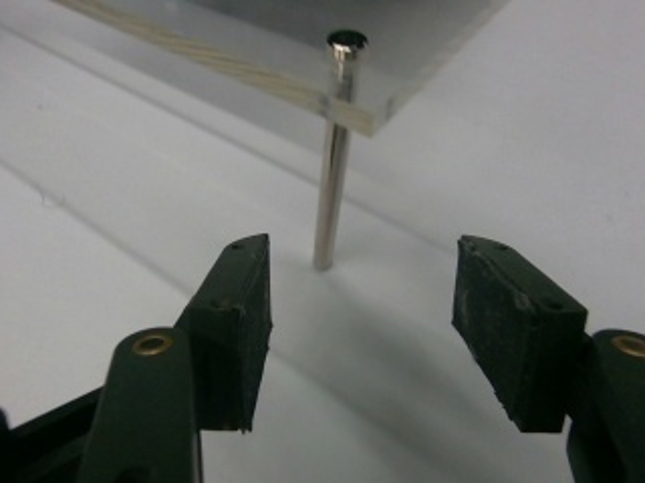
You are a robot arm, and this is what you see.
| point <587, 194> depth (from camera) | 0.142 m |
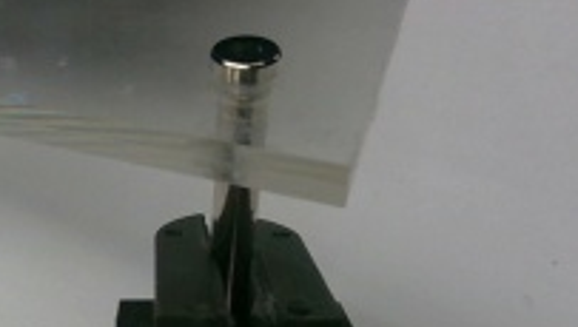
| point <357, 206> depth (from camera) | 0.160 m |
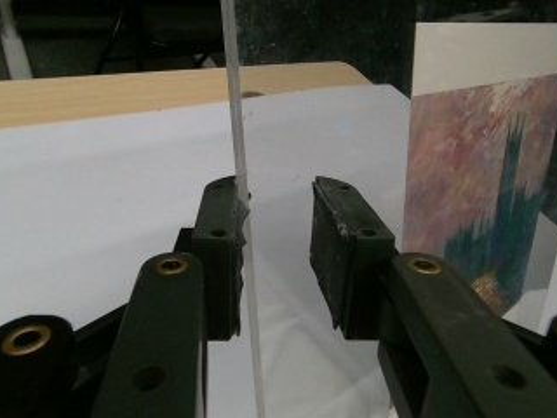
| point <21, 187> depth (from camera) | 0.290 m |
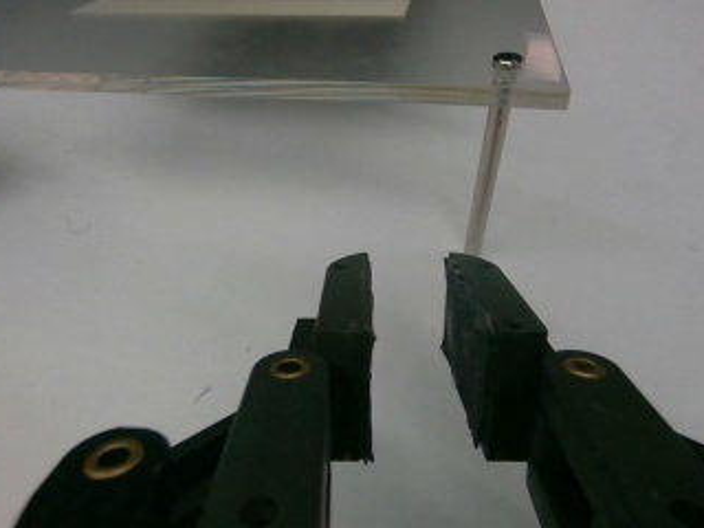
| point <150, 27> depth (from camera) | 0.163 m |
